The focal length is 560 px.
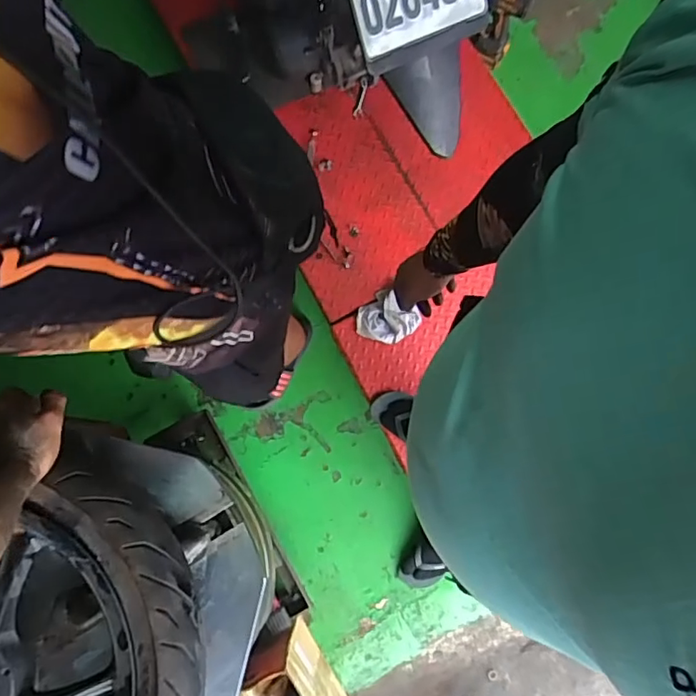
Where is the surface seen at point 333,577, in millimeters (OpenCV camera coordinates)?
(-37, 581, 1432)

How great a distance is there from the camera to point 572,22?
178.6 centimetres

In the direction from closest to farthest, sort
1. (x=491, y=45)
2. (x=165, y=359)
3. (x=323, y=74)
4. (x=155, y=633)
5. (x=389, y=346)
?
1. (x=155, y=633)
2. (x=165, y=359)
3. (x=323, y=74)
4. (x=389, y=346)
5. (x=491, y=45)

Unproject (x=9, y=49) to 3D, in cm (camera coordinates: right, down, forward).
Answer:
(-19.5, -17.2, 32.5)

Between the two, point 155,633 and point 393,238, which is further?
point 393,238

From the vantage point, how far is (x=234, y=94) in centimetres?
65.6

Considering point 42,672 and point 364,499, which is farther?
point 364,499

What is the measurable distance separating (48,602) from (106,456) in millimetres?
196

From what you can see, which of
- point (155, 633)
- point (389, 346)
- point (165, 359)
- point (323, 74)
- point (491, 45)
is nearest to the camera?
point (155, 633)

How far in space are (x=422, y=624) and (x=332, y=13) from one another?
55.89 inches

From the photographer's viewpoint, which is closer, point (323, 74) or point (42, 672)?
point (42, 672)

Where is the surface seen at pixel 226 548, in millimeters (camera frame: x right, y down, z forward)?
(-149, 245, 689)

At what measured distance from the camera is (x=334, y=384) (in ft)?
5.011

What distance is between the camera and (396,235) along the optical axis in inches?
57.17

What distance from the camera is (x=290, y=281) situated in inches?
25.37

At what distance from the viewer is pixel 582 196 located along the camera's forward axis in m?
0.275

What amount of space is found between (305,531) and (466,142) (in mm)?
1107

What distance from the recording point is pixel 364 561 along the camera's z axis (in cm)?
143.8

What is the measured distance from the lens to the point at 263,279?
2.017 feet

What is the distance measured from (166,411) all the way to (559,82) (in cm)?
143.2

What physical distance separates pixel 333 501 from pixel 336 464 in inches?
3.72

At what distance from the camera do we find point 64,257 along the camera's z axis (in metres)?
0.358

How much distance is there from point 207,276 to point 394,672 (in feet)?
4.425
